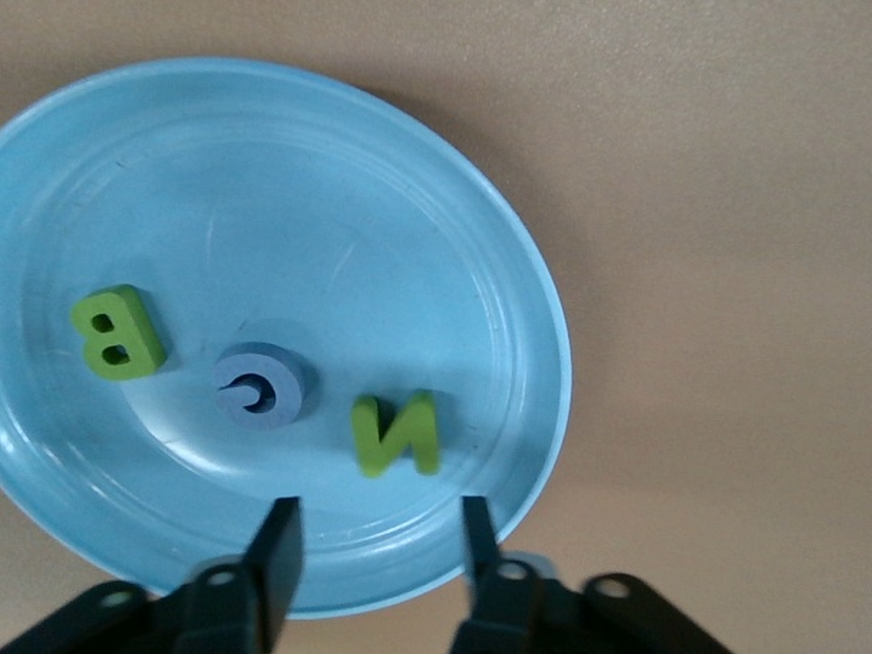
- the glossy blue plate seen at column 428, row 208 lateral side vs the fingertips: Right.
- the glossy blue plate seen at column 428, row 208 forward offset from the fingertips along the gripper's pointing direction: 1.1 cm.
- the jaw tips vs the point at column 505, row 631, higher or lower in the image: Higher.
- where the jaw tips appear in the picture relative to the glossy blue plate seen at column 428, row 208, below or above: Below.
